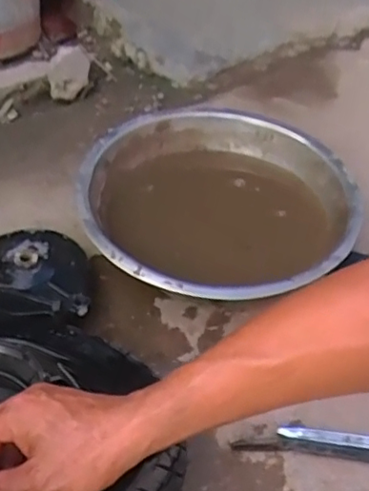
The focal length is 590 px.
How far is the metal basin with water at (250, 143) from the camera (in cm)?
84.5
